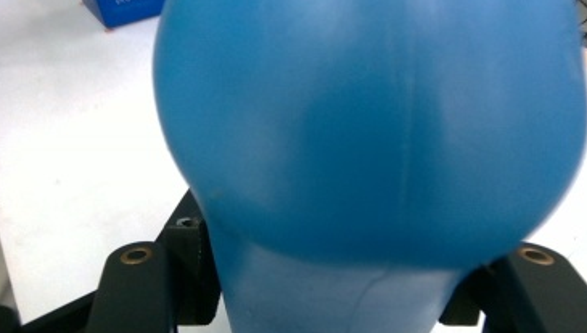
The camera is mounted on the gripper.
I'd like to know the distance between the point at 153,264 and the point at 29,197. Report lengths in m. 0.222m
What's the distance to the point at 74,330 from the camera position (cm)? 6.3cm
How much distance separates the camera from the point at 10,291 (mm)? 350mm
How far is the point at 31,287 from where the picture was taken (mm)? 187mm
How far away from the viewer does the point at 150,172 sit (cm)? 24.6cm
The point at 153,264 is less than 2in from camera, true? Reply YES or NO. NO
